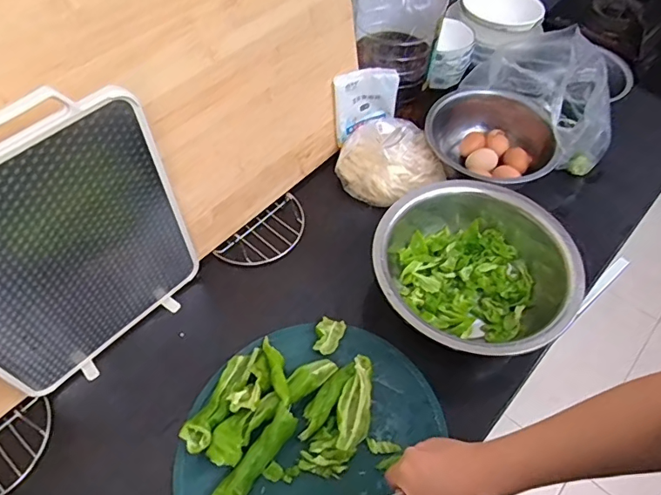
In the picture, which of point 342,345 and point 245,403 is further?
point 342,345

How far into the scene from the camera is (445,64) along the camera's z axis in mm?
968

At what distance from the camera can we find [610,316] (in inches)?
61.32

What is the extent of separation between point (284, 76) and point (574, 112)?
56.2 centimetres

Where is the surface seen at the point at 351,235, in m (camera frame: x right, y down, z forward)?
(0.036, -0.019, 0.846)

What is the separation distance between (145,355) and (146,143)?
315 millimetres

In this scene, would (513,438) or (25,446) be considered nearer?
(513,438)

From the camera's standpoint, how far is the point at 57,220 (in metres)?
0.515

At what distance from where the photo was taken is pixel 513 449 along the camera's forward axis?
0.458 meters

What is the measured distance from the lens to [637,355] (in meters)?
1.535

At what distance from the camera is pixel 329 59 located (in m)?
0.808

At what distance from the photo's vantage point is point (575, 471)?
42.7 centimetres

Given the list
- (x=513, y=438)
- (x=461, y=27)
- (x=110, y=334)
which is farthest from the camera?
(x=461, y=27)

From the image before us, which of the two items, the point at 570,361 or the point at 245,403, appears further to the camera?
the point at 570,361

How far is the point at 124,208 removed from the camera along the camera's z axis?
0.580 metres

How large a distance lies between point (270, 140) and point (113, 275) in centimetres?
32.3

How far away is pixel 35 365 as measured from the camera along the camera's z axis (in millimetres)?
612

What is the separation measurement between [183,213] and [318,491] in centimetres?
41.1

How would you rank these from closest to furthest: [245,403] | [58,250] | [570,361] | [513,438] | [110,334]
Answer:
[513,438] → [58,250] → [245,403] → [110,334] → [570,361]

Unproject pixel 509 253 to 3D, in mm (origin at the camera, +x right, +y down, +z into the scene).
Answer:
(284, 10, 785)

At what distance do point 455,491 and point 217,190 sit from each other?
1.688 feet

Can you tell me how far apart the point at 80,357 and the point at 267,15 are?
21.42 inches

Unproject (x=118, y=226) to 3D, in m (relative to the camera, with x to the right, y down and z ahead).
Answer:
(-0.257, -0.025, 0.588)
